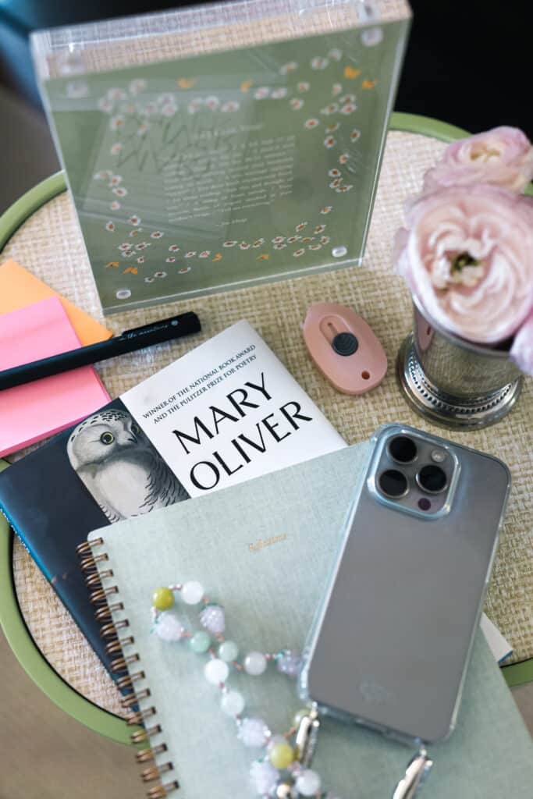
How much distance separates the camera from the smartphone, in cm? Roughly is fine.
56 centimetres
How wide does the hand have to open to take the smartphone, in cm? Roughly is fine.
7 centimetres
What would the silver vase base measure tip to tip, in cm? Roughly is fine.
6 centimetres
